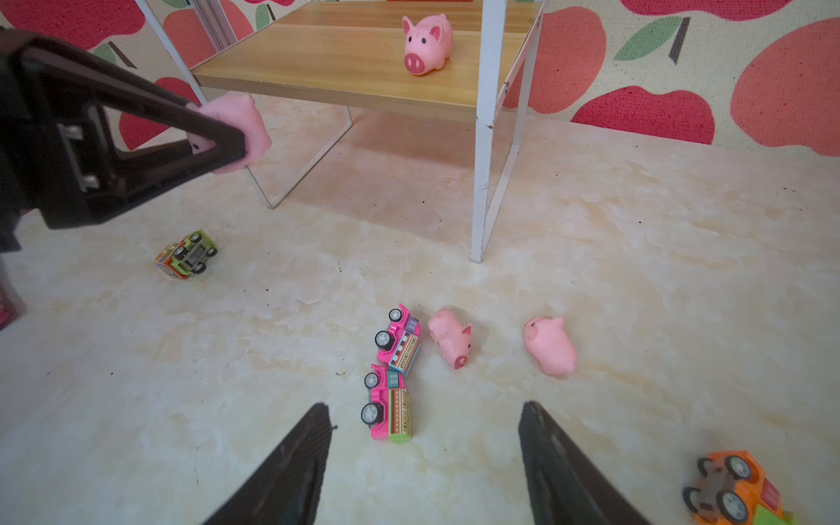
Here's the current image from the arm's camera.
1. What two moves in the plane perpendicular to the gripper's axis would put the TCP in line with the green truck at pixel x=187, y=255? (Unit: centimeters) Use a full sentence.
Aligning the claw with the green truck at pixel x=187, y=255 in the gripper frame takes 26.7 cm left and 6.2 cm down.
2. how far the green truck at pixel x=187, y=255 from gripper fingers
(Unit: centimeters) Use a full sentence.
Measured at the fingertips, my distance to the green truck at pixel x=187, y=255 is 35.7 cm.
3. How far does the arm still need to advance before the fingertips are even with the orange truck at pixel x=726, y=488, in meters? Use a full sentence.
The axial distance from the jaws to the orange truck at pixel x=726, y=488 is 0.037 m.
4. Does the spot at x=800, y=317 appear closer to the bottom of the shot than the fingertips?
No.
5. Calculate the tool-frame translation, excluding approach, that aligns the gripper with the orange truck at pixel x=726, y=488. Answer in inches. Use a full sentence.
Aligning the claw with the orange truck at pixel x=726, y=488 in the gripper's frame takes 7.1 in right and 4.2 in down.
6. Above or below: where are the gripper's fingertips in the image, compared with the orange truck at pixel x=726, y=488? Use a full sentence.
In the image, the gripper's fingertips are above the orange truck at pixel x=726, y=488.
